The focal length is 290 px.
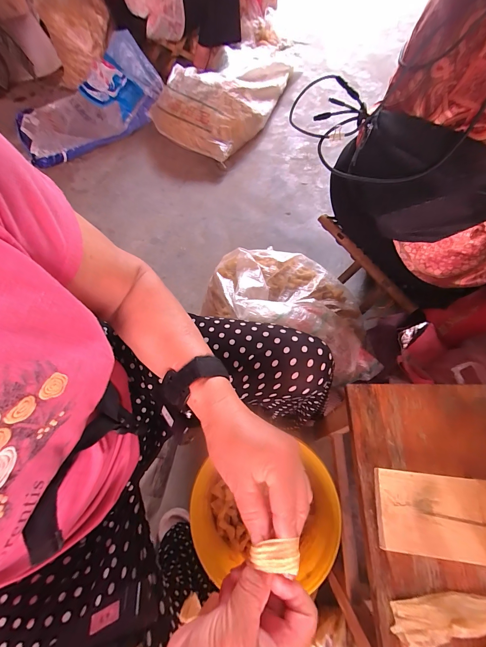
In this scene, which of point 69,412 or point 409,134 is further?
point 409,134

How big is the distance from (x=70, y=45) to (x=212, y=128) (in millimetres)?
976

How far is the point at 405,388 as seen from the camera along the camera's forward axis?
14.81 inches

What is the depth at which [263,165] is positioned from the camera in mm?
1208

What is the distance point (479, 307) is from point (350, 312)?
249mm

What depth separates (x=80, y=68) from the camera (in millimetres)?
1461

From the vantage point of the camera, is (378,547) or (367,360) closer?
(378,547)

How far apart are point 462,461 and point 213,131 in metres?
1.26

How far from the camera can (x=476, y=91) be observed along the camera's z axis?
0.38 meters

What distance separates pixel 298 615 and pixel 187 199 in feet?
3.90

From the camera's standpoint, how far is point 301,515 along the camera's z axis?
23.3cm

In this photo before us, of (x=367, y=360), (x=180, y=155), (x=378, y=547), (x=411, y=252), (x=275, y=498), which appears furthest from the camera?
(x=180, y=155)

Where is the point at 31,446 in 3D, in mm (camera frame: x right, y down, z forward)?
(-154, 90, 210)

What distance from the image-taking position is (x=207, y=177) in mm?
1246

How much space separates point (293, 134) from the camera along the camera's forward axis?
1238 mm

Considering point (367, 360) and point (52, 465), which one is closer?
point (52, 465)

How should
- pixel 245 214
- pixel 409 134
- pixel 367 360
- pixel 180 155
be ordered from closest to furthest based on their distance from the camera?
1. pixel 409 134
2. pixel 367 360
3. pixel 245 214
4. pixel 180 155

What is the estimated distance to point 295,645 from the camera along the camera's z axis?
205 millimetres

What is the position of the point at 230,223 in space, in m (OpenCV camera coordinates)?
(-0.047, -0.379, 1.094)

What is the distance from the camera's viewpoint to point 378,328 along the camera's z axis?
2.443 feet

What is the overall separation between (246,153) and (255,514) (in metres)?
1.36

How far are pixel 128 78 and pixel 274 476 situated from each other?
1.67 metres

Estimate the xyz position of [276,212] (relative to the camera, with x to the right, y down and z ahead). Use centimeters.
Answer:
(12.6, -42.3, 109.9)
